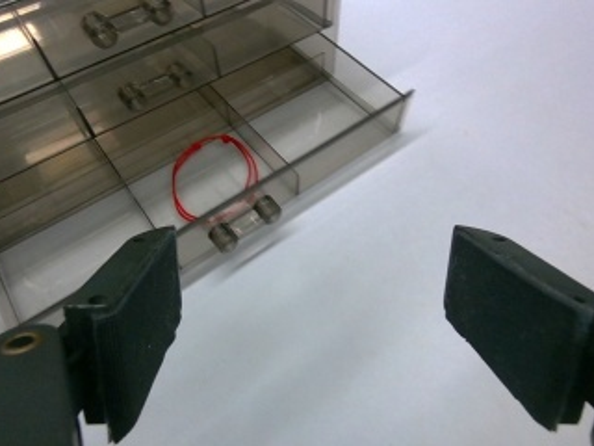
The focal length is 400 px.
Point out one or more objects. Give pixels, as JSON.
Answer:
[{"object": "clear bar handle", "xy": [247, 222]}, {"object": "red band", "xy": [214, 175]}]

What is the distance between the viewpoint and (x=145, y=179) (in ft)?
0.73

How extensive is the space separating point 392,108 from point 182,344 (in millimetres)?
156

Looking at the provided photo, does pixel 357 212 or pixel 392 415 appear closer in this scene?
pixel 392 415

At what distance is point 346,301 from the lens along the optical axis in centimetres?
18.5

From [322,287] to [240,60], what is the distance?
0.13 m

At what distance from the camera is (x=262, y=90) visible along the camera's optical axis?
0.26m

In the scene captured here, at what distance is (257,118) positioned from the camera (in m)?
0.25

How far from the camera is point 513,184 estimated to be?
0.737 ft

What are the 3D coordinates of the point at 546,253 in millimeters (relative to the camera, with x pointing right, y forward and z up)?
(122, 201, -15)

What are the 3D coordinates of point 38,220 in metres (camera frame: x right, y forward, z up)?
(-0.137, 0.206, 0.001)

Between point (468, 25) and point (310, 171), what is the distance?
8.08 inches

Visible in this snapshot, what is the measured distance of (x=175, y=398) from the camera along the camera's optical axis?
161 mm

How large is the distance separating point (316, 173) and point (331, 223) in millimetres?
27

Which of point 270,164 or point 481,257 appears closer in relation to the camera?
point 481,257

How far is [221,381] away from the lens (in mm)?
165

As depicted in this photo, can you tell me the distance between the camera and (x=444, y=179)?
8.88 inches

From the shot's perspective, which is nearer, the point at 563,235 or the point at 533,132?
the point at 563,235
